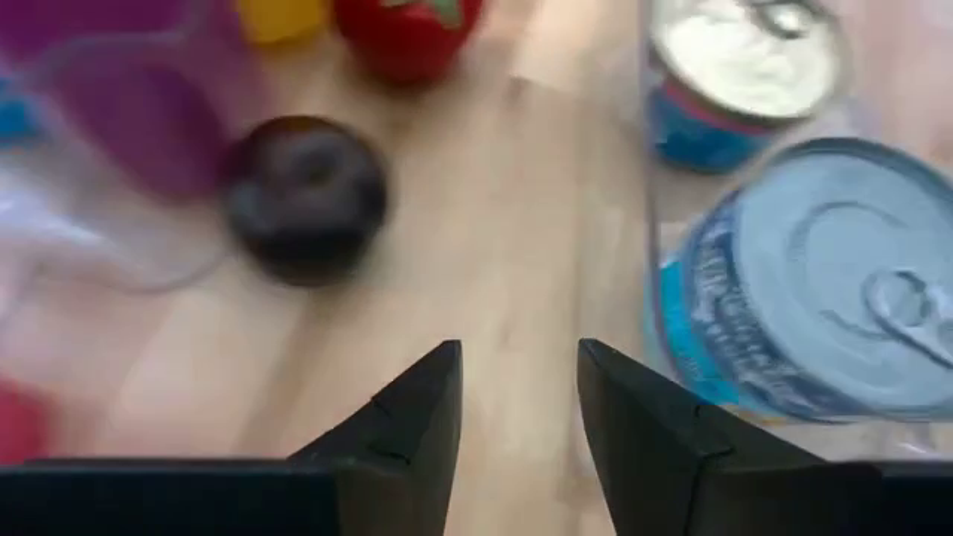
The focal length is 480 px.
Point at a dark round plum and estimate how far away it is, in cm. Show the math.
Pixel: (306, 200)
Edges: (231, 152), (372, 239)
Size in pixels = sqrt((372 - 231)**2 + (239 - 152)**2) = 166 px
Actual size ~ 5.0 cm
Distance = focal length * actual size / size in pixels = 480 * 5.0 / 166 = 14.5 cm
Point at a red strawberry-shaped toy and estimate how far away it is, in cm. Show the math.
Pixel: (410, 30)
Edges: (347, 43), (466, 43)
Size in pixels = 466 - 347 = 119 px
Actual size ~ 4.8 cm
Distance = focal length * actual size / size in pixels = 480 * 4.8 / 119 = 19.4 cm
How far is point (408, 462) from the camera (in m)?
0.057
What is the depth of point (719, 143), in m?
0.197
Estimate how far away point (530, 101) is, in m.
0.228
